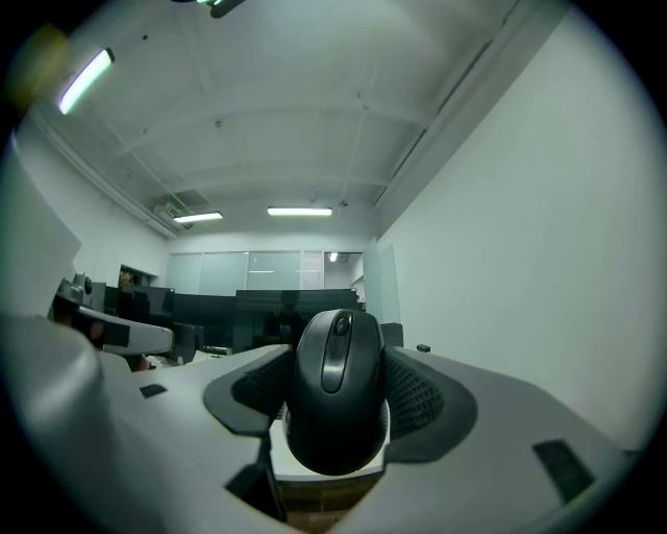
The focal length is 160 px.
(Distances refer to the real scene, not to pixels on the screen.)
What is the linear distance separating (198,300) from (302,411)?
4.719 ft

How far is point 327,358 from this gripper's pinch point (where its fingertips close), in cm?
1.4

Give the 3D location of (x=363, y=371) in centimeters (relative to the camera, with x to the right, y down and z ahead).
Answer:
(1.8, 6.6, 8.9)

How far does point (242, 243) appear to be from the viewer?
12.034 feet

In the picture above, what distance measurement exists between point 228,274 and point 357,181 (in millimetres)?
3801

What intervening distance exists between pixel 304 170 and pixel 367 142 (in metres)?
1.421

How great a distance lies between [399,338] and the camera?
0.899 meters

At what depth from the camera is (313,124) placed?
209.7cm

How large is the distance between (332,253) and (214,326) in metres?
3.263

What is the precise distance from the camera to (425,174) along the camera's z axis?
2053mm

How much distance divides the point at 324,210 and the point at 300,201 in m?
1.237

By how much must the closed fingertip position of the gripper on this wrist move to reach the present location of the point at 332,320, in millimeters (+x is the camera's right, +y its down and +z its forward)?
(6, -15, 3)

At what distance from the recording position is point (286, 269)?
3716 mm

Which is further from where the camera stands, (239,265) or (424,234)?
(239,265)

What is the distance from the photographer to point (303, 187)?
11.558 feet

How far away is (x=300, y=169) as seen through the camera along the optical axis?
3027 millimetres

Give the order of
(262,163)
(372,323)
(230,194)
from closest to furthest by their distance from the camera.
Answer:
(372,323) → (262,163) → (230,194)

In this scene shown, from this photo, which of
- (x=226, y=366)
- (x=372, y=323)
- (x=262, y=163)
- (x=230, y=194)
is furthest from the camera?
(x=230, y=194)

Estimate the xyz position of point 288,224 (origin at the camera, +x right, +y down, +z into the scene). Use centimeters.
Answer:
(-120.8, -112.2, 393.2)

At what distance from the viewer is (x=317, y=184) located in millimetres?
3444

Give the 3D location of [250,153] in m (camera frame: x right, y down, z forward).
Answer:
(-1.659, -2.256, 2.498)

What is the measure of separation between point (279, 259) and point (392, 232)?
2672 millimetres

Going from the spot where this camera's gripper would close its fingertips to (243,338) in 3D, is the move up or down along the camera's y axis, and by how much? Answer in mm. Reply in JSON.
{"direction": "down", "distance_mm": 323}

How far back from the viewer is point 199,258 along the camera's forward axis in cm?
348.3

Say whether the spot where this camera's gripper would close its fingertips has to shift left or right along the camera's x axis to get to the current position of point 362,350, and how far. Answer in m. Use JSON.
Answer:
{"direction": "right", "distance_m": 0.025}

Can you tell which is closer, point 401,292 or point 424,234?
point 424,234

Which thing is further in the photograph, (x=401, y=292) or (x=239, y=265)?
(x=239, y=265)
